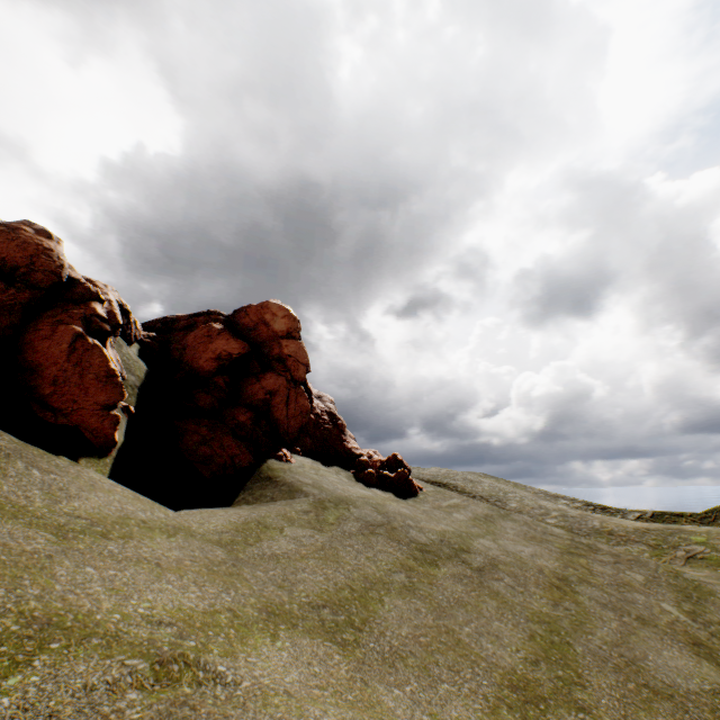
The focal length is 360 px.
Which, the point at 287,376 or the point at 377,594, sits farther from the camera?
the point at 287,376

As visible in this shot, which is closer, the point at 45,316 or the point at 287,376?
the point at 45,316

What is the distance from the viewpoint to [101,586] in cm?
470

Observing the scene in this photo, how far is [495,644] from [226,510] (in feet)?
24.3

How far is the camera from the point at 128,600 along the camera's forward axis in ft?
15.3

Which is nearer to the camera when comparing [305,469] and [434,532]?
[434,532]

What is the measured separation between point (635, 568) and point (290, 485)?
12.6m

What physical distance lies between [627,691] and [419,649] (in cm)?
439

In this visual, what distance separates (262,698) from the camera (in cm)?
382

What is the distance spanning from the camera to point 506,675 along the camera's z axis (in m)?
6.50

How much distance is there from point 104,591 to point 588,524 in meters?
35.1

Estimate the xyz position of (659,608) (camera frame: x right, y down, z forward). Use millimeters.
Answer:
(8784, 7267, 10547)

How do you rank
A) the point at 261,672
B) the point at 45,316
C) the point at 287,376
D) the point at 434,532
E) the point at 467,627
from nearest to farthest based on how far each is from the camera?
the point at 261,672, the point at 467,627, the point at 45,316, the point at 434,532, the point at 287,376

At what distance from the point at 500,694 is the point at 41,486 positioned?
8872 millimetres

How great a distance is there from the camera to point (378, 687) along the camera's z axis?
5105mm

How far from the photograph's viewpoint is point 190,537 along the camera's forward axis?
756cm

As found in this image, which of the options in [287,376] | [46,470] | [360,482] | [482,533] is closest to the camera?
[46,470]

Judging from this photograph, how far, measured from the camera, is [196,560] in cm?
659

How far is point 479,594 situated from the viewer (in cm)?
914

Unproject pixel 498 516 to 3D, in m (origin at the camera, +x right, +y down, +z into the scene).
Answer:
(6.07, 6.86, 15.73)

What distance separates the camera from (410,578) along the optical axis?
29.3ft

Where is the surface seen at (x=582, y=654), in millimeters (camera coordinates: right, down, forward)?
(4812, 6372, 7797)

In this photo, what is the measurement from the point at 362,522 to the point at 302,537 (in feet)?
8.12
